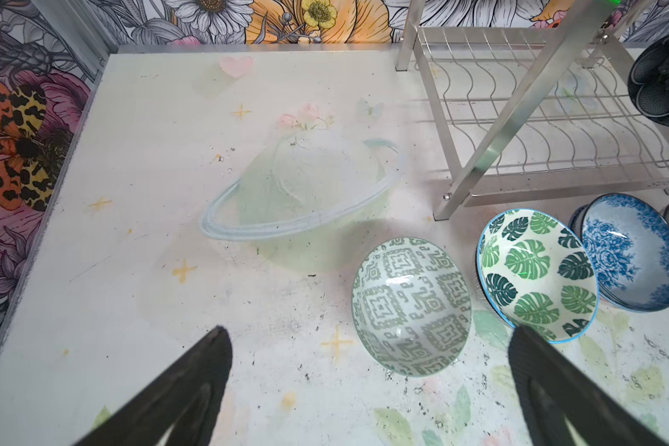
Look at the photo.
**Between the blue floral bowl at pixel (632, 246) and the leaf-print bowl at pixel (535, 271), which object is the farther one from the gripper's fingertips?**
the blue floral bowl

**Is the grey-green patterned bowl at pixel (409, 291) within 0.13 metres of the gripper's fingertips in a straight line? (yes/no)**
no

